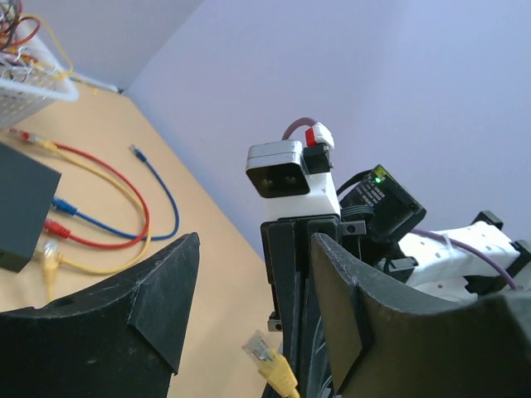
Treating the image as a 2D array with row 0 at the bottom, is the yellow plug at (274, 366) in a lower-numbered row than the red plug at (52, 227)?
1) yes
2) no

1) yes

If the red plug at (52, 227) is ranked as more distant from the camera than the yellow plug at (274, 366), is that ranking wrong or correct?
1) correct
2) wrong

1) correct

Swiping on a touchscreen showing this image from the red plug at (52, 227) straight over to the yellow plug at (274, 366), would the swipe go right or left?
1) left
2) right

2) right

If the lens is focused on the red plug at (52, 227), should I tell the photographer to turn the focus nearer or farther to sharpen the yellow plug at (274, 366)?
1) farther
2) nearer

2) nearer

